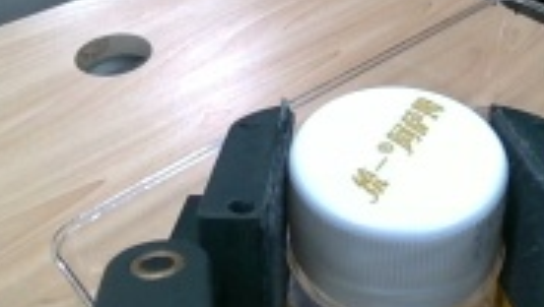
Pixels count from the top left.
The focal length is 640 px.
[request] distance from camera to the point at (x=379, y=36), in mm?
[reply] 442 mm
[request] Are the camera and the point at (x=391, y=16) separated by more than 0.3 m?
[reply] yes
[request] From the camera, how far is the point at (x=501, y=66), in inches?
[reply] 14.3 in
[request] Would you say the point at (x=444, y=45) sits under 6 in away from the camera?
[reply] no
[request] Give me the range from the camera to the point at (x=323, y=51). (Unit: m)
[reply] 0.431 m
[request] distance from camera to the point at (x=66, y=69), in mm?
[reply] 424 mm
